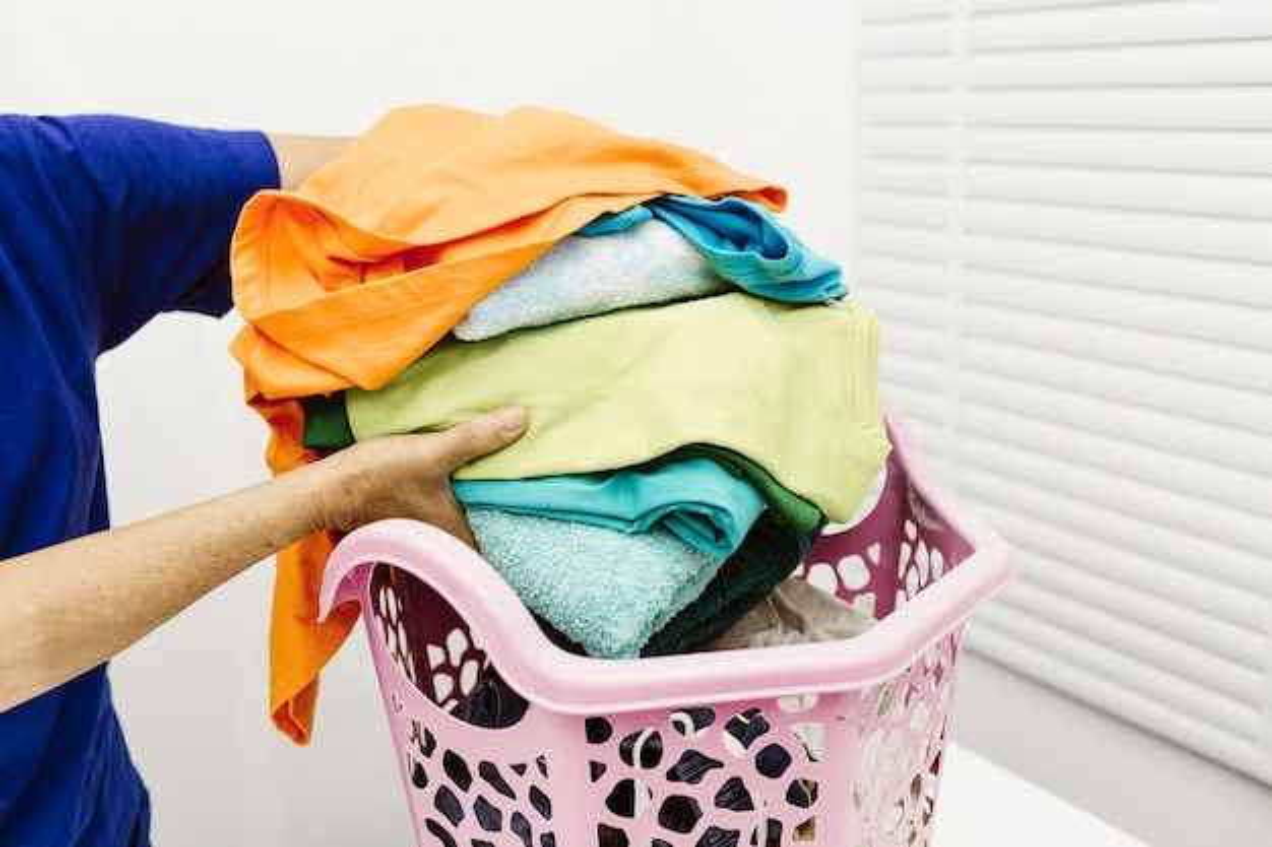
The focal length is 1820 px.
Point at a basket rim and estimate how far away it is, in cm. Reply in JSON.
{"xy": [679, 671], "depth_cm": 99.1}
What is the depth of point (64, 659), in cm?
106.4
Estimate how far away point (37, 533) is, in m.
1.22
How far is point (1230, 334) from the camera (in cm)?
149.8
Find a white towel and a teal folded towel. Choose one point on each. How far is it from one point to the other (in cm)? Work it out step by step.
White towel: pixel (596, 281), depth: about 112.3 cm
Teal folded towel: pixel (634, 502), depth: about 108.8 cm
Gap in the image plane: about 13.7 cm
Depth gap = 112.3 - 108.8 = 3.5 cm
Distance = sqrt(gap in the image plane^2 + depth gap^2) = sqrt(13.7^2 + 3.5^2) = 14.1 cm
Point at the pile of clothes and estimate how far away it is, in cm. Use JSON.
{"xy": [574, 338], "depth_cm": 112.9}
